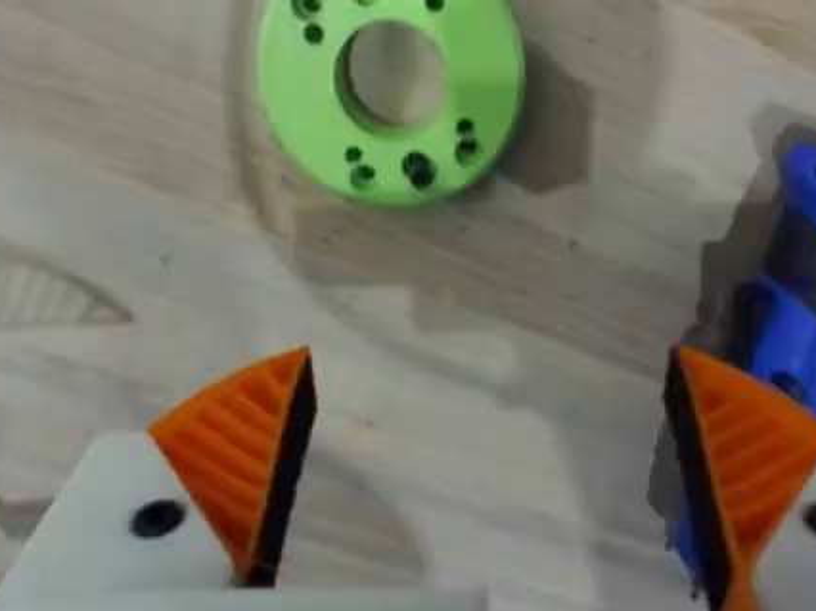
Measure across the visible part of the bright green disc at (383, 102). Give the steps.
Real span ≈ 8.6 cm
Opposite edges: (263, 102), (520, 102)
Span in the image = 520 - 263 = 257 px
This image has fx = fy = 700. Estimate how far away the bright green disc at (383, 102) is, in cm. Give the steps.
Distance = focal length * real span / span in the image = 700 * 8.6 / 257 = 23.4 cm
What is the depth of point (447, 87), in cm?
24.6
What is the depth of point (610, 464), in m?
0.341
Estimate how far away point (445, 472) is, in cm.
34.2
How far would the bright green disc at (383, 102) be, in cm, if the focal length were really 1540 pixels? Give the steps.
Distance = focal length * real span / span in the image = 1540 * 8.6 / 257 = 51.5 cm
